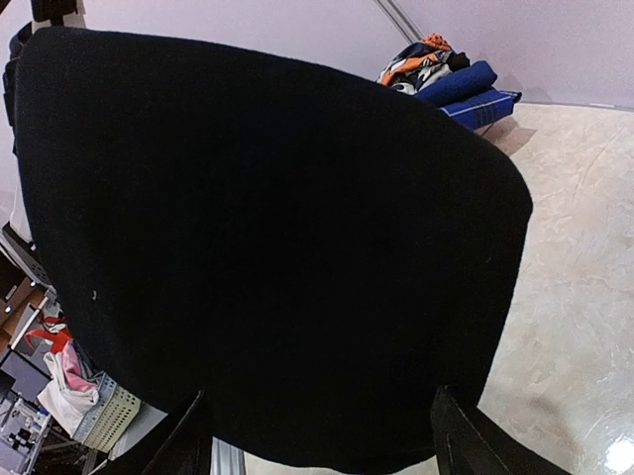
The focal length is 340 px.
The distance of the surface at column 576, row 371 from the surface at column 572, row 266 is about 10.7 cm.
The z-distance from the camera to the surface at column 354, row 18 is 62.2 cm.
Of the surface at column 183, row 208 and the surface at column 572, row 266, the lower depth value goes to the surface at column 183, row 208.
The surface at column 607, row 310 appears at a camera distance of 20.7 cm.
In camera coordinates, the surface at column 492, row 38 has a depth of 46.3 cm.
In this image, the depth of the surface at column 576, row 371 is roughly 19.8 cm.
